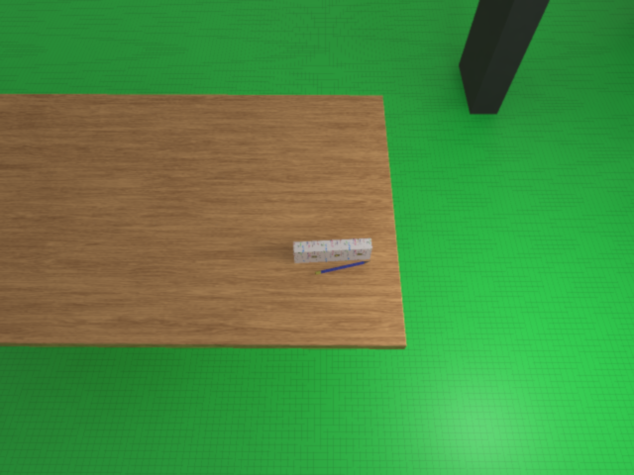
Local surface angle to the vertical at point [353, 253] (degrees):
2 degrees
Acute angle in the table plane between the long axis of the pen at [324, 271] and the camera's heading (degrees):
76 degrees
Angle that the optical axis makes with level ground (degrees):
59 degrees
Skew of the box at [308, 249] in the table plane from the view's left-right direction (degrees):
3 degrees
